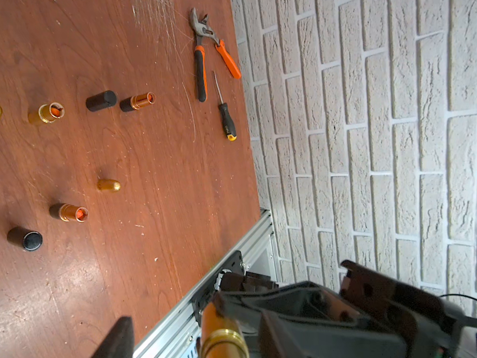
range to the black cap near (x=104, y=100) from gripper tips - 0.322 m
